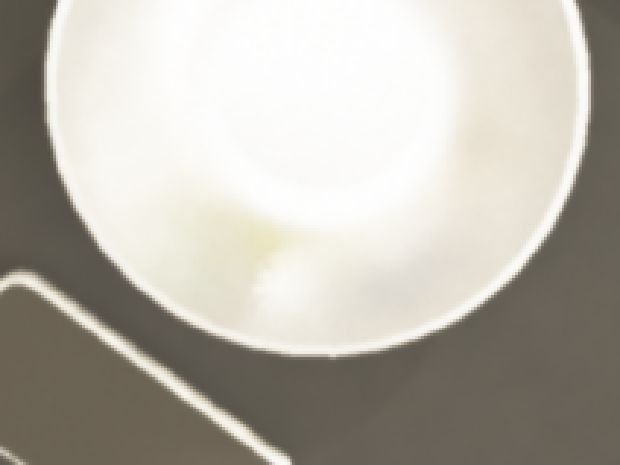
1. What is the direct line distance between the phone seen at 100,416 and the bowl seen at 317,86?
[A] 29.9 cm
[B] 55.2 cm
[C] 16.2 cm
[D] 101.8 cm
C
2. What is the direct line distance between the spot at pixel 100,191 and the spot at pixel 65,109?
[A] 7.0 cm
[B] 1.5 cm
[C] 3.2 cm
C
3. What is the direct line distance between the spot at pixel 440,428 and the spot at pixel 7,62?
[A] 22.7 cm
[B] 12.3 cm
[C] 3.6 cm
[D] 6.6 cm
A
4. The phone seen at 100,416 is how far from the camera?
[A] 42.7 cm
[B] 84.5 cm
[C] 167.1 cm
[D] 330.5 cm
A
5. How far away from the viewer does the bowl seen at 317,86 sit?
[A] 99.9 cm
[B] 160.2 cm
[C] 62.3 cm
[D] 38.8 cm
D
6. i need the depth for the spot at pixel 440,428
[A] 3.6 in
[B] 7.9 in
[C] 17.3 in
C
